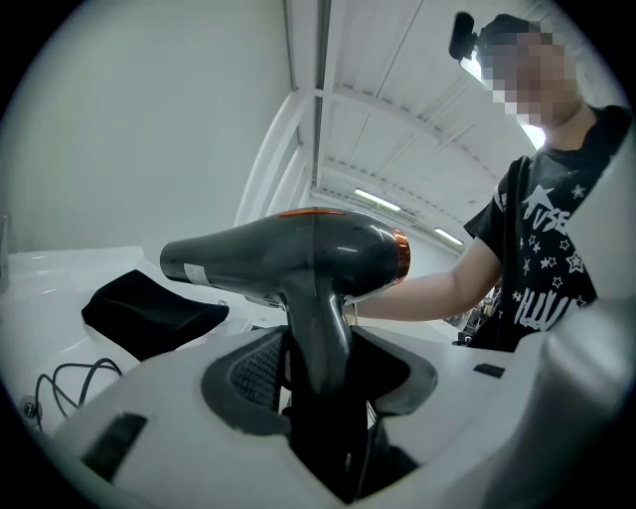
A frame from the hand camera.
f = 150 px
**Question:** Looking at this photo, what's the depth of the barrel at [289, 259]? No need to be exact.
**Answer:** 0.1 meters

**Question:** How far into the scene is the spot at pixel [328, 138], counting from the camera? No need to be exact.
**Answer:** 2.1 meters

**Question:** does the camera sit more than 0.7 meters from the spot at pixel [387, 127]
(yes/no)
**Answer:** yes

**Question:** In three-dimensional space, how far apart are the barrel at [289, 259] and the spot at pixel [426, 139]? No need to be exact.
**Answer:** 2.6 meters

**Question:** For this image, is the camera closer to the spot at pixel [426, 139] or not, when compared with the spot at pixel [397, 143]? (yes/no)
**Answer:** yes

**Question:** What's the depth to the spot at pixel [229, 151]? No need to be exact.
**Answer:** 0.8 meters

